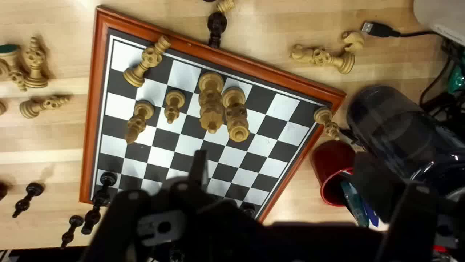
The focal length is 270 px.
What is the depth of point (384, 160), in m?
0.36
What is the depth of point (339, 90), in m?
0.42
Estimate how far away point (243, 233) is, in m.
0.08
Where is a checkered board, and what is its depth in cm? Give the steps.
Pixel: (251, 164)
Endpoints: (100, 114), (309, 138)
Span in pixels = √((309 − 100)² + (138 − 114)²) = 210 px
Actual span ≈ 33.9 cm
Distance = focal length × actual span ÷ span in pixels = 270 × 33.9 ÷ 210 = 43.6 cm
